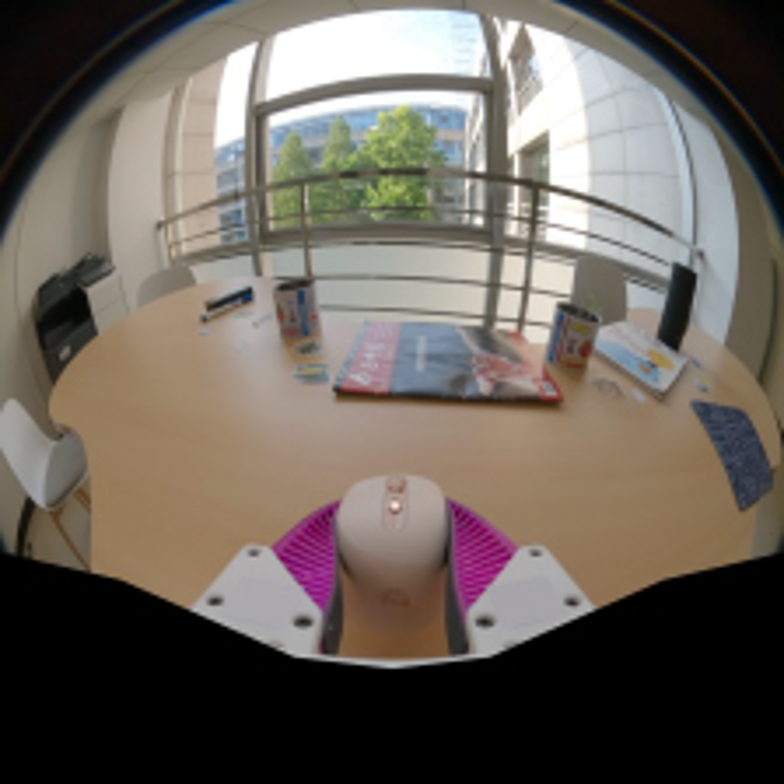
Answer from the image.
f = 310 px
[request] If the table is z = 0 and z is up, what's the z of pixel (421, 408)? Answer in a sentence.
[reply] Its height is 0.0 cm.
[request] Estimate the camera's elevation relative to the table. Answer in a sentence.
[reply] It's 21.3 cm up.
